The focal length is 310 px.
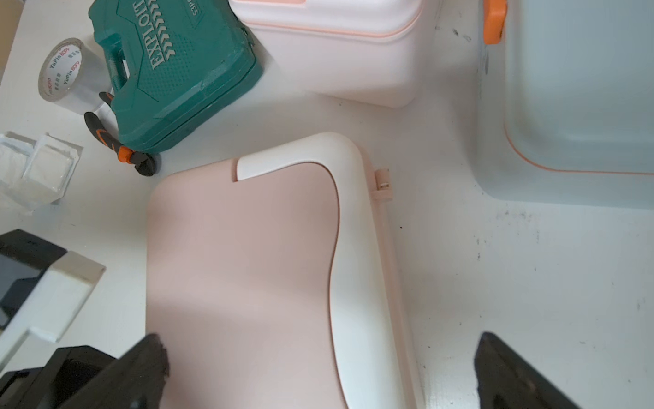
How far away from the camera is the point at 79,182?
17.22 inches

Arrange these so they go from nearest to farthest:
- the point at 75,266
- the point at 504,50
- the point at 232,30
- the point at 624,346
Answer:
the point at 75,266 → the point at 504,50 → the point at 624,346 → the point at 232,30

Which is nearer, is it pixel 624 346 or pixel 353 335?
pixel 353 335

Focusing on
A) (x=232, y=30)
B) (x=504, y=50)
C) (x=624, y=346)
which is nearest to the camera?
(x=504, y=50)

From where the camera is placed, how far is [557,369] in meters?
0.268

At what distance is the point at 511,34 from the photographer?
16.7 centimetres

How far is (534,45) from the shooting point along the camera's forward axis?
0.527 feet

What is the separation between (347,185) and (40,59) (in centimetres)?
66.7

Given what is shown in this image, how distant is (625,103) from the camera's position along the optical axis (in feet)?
0.490

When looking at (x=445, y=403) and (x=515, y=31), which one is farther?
(x=445, y=403)

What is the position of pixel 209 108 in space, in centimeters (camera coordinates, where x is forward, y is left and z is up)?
(37.3, 14.7, 11.3)

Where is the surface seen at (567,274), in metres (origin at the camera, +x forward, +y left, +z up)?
(0.274, -0.200, -0.053)

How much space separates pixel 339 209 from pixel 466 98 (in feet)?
0.696

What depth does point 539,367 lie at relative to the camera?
27.0 cm

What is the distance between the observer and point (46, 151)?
46.7 cm

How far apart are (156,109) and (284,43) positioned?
0.664ft

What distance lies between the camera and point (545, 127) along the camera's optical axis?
16.2cm

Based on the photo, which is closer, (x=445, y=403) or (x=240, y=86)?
(x=445, y=403)

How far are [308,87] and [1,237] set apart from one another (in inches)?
10.59

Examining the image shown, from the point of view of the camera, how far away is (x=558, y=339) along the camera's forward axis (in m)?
0.270

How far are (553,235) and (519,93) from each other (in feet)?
0.563

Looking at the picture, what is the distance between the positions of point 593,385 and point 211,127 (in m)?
0.442

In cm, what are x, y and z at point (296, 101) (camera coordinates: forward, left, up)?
(36.5, 3.7, 11.7)
